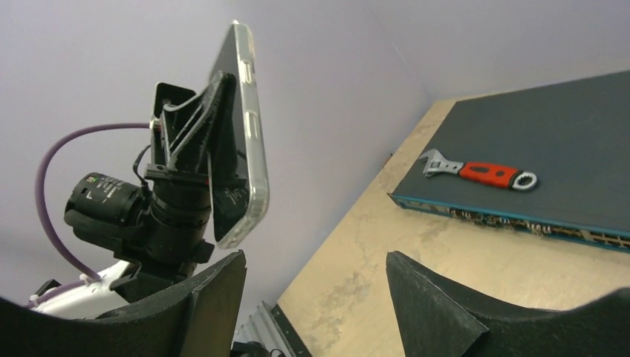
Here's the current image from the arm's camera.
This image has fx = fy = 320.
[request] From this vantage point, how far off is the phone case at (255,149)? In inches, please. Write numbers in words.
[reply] Seven inches.
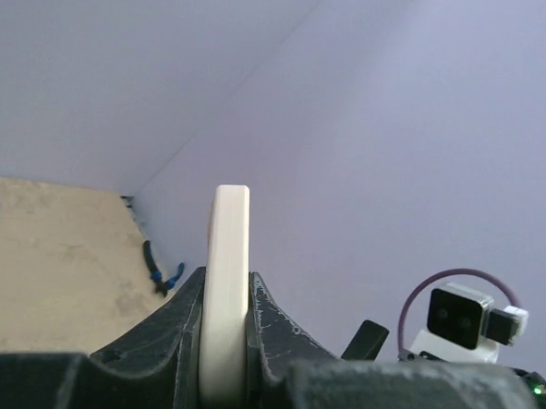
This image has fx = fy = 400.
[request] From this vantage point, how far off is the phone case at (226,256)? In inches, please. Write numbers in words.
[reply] Five inches.
